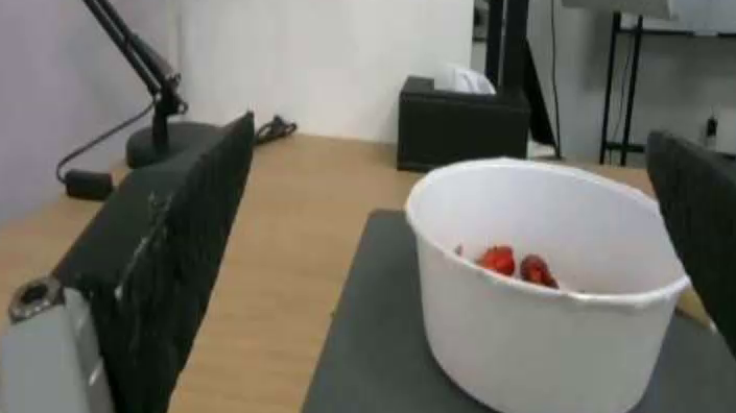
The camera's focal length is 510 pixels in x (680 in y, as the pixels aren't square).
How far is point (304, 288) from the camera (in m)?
0.52
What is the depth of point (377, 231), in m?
0.63
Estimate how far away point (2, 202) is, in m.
1.02
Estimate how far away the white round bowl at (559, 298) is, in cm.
36.0
